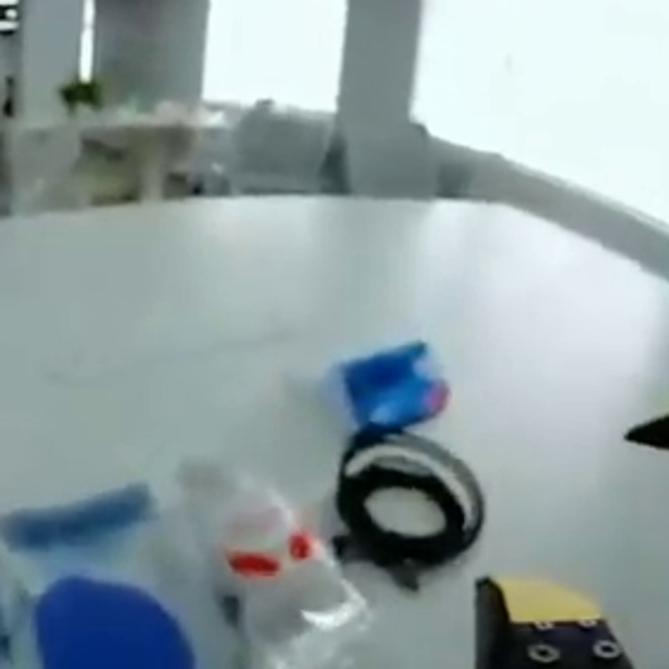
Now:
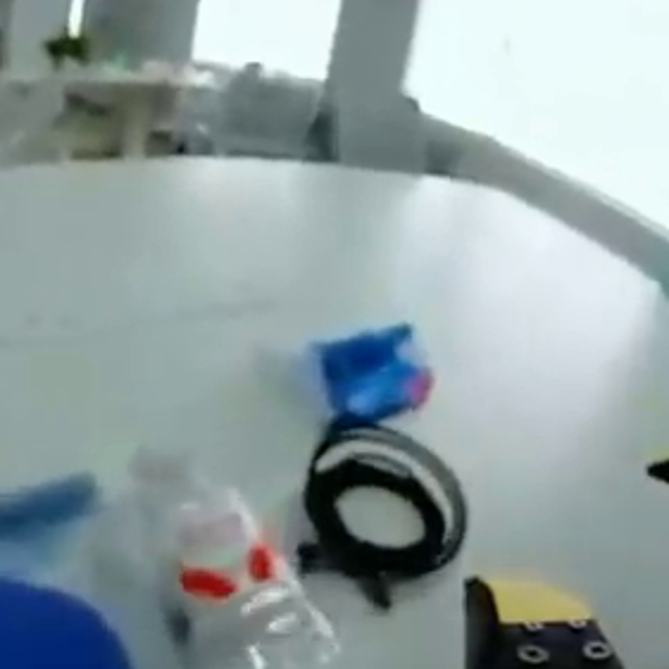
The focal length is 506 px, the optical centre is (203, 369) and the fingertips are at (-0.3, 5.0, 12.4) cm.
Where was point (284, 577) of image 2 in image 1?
[321, 557]
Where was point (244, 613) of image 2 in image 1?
[287, 590]
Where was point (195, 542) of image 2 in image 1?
[241, 528]
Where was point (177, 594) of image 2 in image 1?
[227, 577]
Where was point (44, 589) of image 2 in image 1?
[109, 584]
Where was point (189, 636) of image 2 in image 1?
[239, 614]
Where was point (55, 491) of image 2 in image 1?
[113, 500]
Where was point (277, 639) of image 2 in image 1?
[318, 613]
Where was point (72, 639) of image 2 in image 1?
[135, 626]
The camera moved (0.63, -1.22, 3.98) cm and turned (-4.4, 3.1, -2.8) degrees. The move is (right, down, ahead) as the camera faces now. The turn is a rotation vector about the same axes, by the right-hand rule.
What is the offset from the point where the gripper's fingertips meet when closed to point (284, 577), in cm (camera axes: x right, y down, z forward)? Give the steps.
Same point in image 1: (321, 557)
Lens distortion: significant, but it mostly cancels in the depth
With the camera's turn undone = (321, 557) rotated by (4.4, -3.1, 2.8) degrees = (282, 517)
Shift in y = 517 - 577 = -60 px
Pixels from centre = 517 - 369 = 148 px
Depth = (focal length · move down - pixels from centre · move ahead) / shift = (506 · (-1.22) - 148 · 3.98) / (-60) = (-617.32 - 589.04) / (-60) = -1206.36 / (-60) = 20.1 cm
Right of the camera ≈ 3.5 cm
Down from the camera ≈ 8.9 cm
Offset = (right, down, depth) - fingertips = (3.5, 8.9, 20.1) - (-0.3, 5.0, 12.4) = (3.8, 3.9, 7.7) cm
Would the fingertips close on that exact spot? no
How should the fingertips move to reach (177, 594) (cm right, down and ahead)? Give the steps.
Same point in image 1: (227, 577)
Lens distortion: significant, but it mostly cancels in the depth
With the camera's turn undone = (227, 577) rotated by (4.4, -3.1, 2.8) degrees = (190, 533)
Shift in y = 533 - 594 = -61 px
Pixels from centre = 533 - 369 = 164 px
Depth = (focal length · move down - pixels from centre · move ahead) / shift = (506 · (-1.22) - 164 · 3.98) / (-61) = (-617.32 - 652.72) / (-61) = -1270.04 / (-61) = 20.8 cm
Right of the camera ≈ -1.2 cm
Down from the camera ≈ 9.9 cm
Offset = (right, down, depth) - fingertips = (-1.2, 9.9, 20.8) - (-0.3, 5.0, 12.4) = (-0.9, 4.9, 8.4) cm
Would the fingertips close on that exact spot? no
